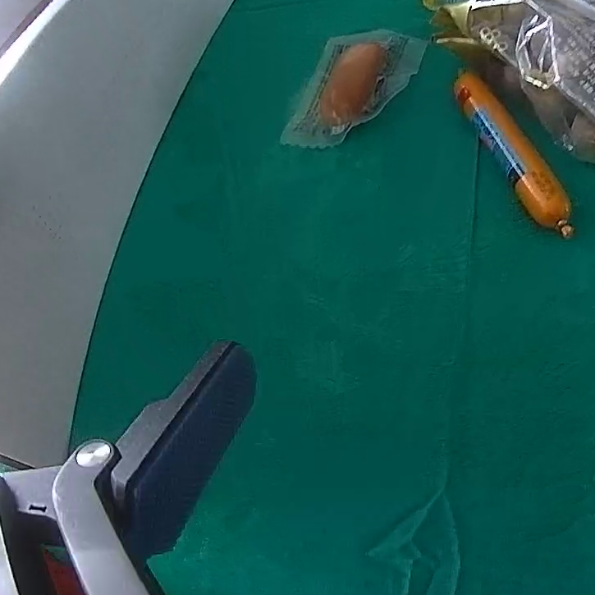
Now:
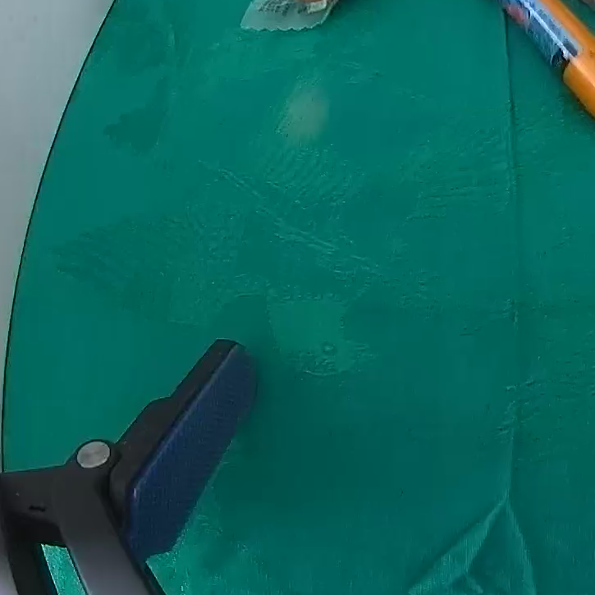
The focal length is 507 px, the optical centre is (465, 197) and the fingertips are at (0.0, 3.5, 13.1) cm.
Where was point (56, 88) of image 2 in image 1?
[133, 166]
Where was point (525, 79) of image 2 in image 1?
[488, 191]
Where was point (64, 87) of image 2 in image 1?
[140, 167]
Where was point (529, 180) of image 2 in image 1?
[482, 269]
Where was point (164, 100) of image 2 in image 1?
[222, 191]
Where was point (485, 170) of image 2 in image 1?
[451, 260]
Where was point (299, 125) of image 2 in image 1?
[321, 221]
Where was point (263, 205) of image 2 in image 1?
[292, 277]
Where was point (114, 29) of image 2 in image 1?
[180, 125]
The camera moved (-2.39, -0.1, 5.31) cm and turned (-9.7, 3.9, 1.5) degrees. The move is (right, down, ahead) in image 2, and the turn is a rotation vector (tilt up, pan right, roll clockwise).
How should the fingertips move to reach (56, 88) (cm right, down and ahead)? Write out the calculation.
In image 1: (133, 166)
Lens distortion: too large to triangulate
Depth by eye: about 14.1 cm
Right of the camera: about -15.4 cm
Down from the camera: about -4.1 cm
Offset = (right, down, depth) - fingertips = (-15.4, -4.1, 14.1) - (0.0, 3.5, 13.1) = (-15.4, -7.6, 1.0) cm
Would closing now pinch that exact spot? no
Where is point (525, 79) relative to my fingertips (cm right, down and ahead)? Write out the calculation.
In image 1: (488, 191)
Lens distortion: small
Without the rotation = (488, 191) rotated by (9.7, -3.9, -1.5) degrees = (452, 104)
Disparity in x = 452 - 525 = -73 px
Pixels from centre = 452 - 465 = -13 px
Depth = (focal length * move right - pixels from centre * move ahead) / disparity = (507 * (-2.39) - (-13) * 5.31) / (-73) = (-1211.73 - (-69.03)) / (-73) = -1142.7 / (-73) = 15.7 cm
Right of the camera = (x - centre x) * depth / focal length = (525 - 465) * 15.7 / 507 = 1.9 cm
Down from the camera = (y - centre y) * depth / focal length = (79 - 197) * 15.7 / 507 = -3.7 cm
Offset = (right, down, depth) - fingertips = (1.9, -3.7, 15.7) - (0.0, 3.5, 13.1) = (1.9, -7.2, 2.6) cm
Would closing now pinch that exact spot? no
